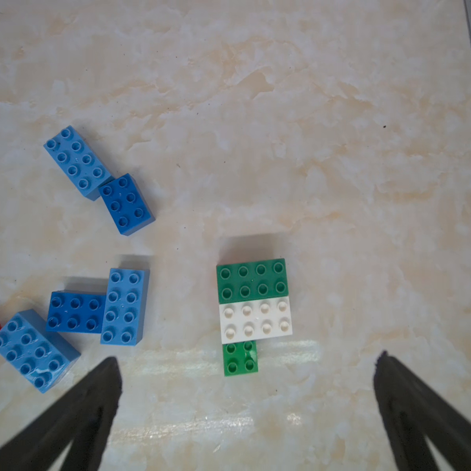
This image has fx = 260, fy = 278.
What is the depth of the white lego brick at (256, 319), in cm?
23.4
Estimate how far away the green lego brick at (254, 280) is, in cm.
23.7
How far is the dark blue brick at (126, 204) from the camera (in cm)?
25.0
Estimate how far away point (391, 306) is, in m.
0.29
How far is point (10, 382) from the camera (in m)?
0.24
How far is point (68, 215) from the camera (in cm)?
27.1
